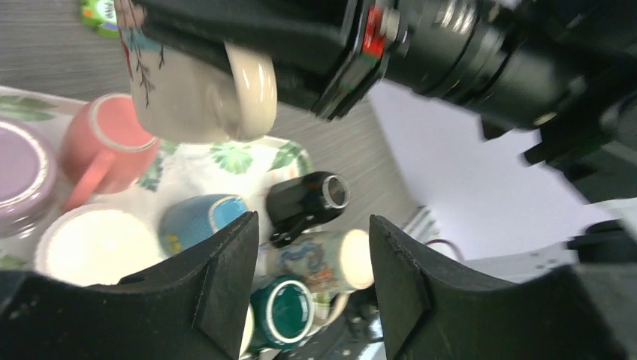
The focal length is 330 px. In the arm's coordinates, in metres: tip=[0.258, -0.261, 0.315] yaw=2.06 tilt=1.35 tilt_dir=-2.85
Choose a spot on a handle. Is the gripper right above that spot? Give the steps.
Handle: pixel (102, 161)
Going straight down, the gripper lands at: (139, 276)
Error right in the picture ≈ -0.069 m
Error up in the picture ≈ 0.083 m
Picture right, in the arm's axes = (cos(yaw), sin(yaw)) = (cos(2.06), sin(2.06)) = (-0.470, 0.883)
Picture up, in the arm's axes = (-sin(yaw), cos(yaw)) = (-0.883, -0.470)
Move = error right × picture right + error up × picture up = -0.069 × (-0.470, 0.883) + 0.083 × (-0.883, -0.470) = (-0.041, -0.100) m
Goal = tip + move = (0.258, -0.261) + (-0.041, -0.100) = (0.217, -0.361) m
Distance to move = √((-0.041)² + (-0.100)²) = 0.108 m
Lined up (within 0.02 m)? 0.108 ≥ 0.02, so no
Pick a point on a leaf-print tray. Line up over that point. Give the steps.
Leaf-print tray: pixel (233, 168)
Going straight down, the gripper lands at: (139, 276)
Error right in the picture ≈ 0.096 m
Error up in the picture ≈ 0.161 m
Picture right, in the arm's axes = (cos(yaw), sin(yaw)) = (cos(2.06), sin(2.06)) = (-0.470, 0.883)
Picture up, in the arm's axes = (-sin(yaw), cos(yaw)) = (-0.883, -0.470)
Move = error right × picture right + error up × picture up = 0.096 × (-0.470, 0.883) + 0.161 × (-0.883, -0.470) = (-0.187, 0.009) m
Goal = tip + move = (0.258, -0.261) + (-0.187, 0.009) = (0.071, -0.252) m
Distance to move = √((-0.187)² + 0.009²) = 0.187 m
Lined up to begin with (within 0.02 m)? 0.187 ≥ 0.02, so no
